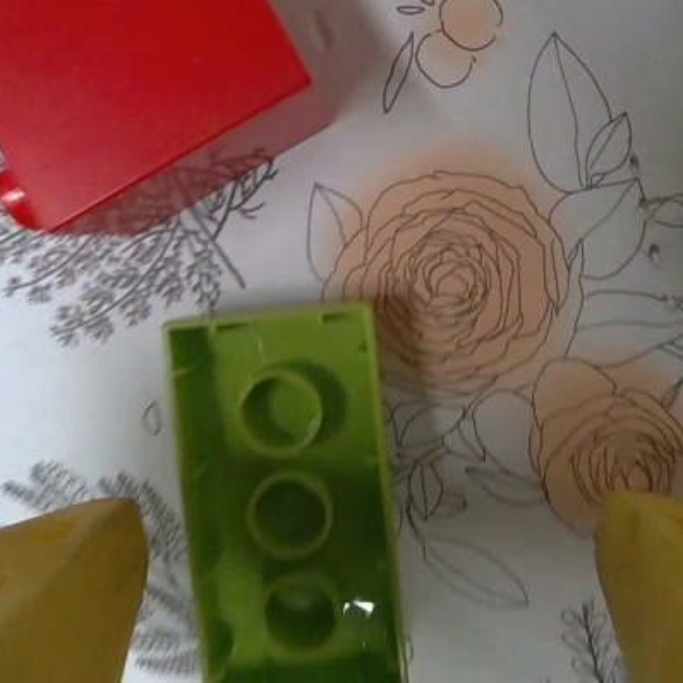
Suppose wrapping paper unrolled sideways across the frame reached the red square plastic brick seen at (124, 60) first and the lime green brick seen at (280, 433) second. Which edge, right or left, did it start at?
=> Left.
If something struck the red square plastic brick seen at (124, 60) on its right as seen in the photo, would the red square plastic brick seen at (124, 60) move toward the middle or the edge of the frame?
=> The edge.
